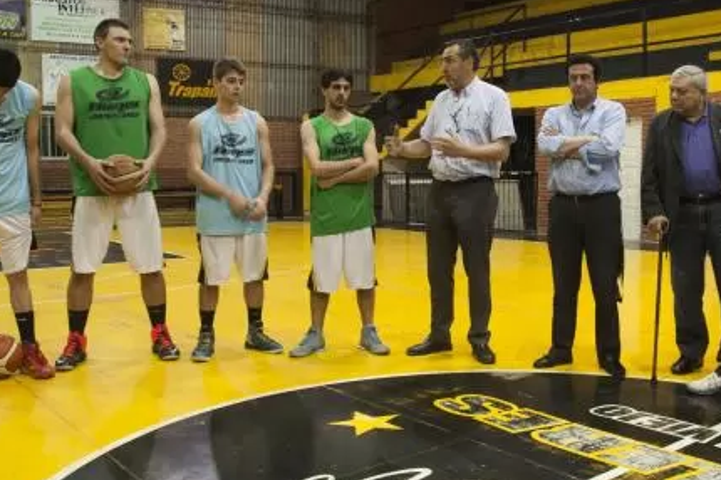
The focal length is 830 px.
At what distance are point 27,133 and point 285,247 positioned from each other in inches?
289

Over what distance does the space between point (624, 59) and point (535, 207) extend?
3.08 m

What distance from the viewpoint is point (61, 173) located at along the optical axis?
17.8 meters

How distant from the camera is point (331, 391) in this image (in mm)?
4513

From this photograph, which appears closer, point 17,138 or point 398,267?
point 17,138

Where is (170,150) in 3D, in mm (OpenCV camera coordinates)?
(-4229, -2044, 18944)

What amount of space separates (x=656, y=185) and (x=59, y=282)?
19.8ft

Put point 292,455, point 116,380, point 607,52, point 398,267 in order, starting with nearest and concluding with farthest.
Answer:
1. point 292,455
2. point 116,380
3. point 398,267
4. point 607,52

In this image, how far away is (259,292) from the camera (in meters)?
5.50

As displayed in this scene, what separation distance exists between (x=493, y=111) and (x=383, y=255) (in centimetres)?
577

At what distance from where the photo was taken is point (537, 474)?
329 centimetres

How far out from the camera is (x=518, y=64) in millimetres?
16909

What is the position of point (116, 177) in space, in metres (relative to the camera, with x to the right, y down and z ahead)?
(-1.40, -0.37, 4.93)

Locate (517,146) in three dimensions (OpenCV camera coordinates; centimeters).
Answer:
(291, -172, 1496)

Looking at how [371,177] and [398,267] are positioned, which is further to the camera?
[398,267]

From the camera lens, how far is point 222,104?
17.5 feet

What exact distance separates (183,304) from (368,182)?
8.94 feet

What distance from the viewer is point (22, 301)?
195 inches

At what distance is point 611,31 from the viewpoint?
16518 mm

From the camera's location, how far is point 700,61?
12.8 metres

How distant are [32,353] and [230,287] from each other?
3248 mm

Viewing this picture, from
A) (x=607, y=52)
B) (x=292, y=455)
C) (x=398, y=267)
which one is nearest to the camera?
(x=292, y=455)

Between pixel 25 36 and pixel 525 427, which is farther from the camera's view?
pixel 25 36
